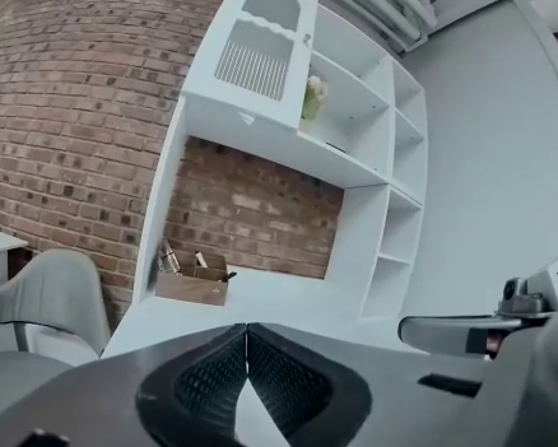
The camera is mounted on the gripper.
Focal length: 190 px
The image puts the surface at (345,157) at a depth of 58 centimetres.
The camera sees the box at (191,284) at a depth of 46 centimetres.
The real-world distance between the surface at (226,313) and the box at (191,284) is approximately 12 centimetres.
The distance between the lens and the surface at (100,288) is 42 centimetres.
